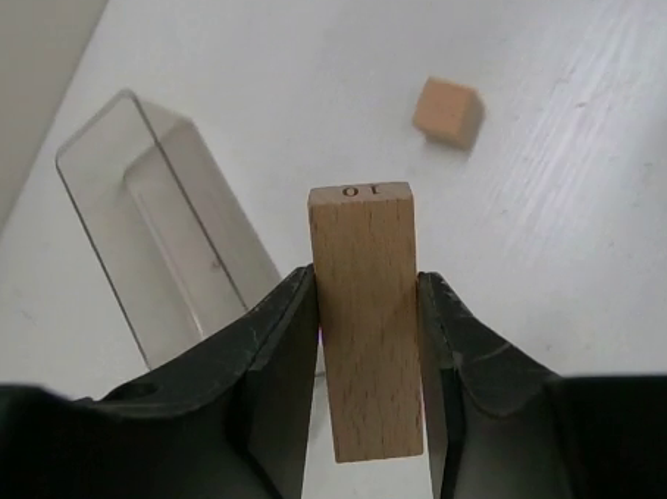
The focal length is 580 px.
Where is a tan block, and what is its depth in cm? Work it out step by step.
Location: (448, 116)
Edges: (419, 102), (481, 123)
Size in the image = √((481 − 419)² + (123 − 102)²) = 65 px
Physical size ≈ 4.0 cm
Depth = focal length × physical size / size in the image = 580 × 4.0 / 65 = 35.7 cm
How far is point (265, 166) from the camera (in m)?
0.40
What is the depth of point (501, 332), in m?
0.34
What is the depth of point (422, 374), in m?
0.13
